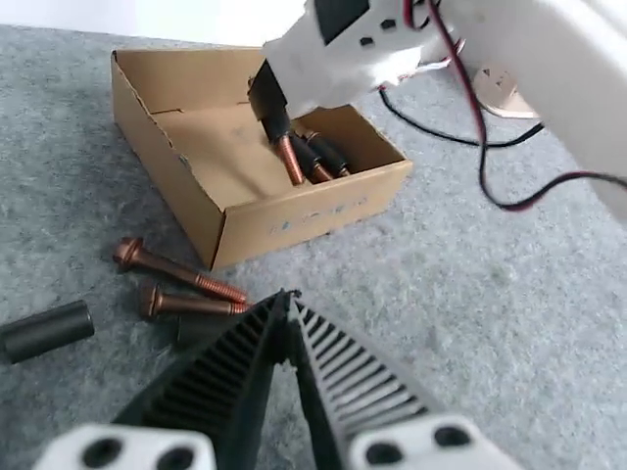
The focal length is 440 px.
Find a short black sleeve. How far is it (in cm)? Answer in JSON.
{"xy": [45, 331], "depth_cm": 19.5}
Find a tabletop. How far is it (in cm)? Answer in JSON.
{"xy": [508, 323], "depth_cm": 30.3}
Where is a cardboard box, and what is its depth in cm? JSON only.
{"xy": [303, 216], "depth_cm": 27.6}
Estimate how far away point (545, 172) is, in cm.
47.0
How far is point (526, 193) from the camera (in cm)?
43.0
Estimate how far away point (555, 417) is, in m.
0.27
